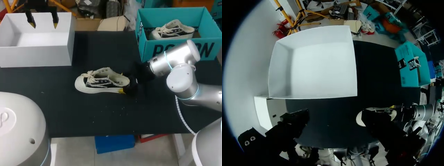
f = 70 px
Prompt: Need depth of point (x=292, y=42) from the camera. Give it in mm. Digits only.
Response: 300

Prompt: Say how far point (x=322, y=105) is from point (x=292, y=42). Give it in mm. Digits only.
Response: 389

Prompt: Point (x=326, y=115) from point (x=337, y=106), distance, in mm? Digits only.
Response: 74

